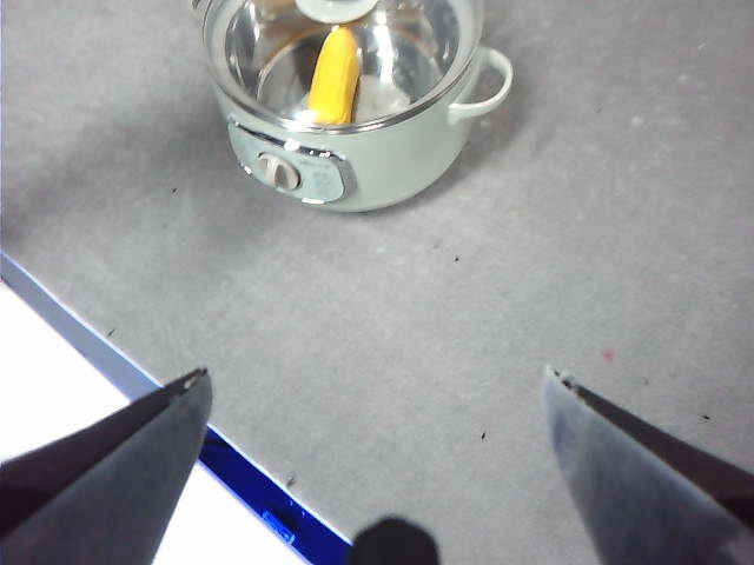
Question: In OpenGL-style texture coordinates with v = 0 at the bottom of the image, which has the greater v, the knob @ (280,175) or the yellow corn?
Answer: the yellow corn

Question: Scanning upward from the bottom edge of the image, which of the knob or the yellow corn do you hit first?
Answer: the knob

